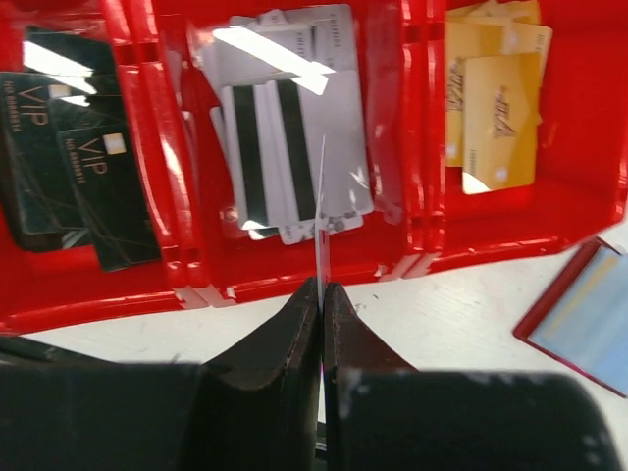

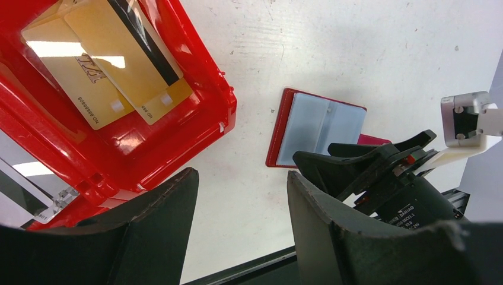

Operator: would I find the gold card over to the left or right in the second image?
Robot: Left.
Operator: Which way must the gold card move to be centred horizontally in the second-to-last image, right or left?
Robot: Left.
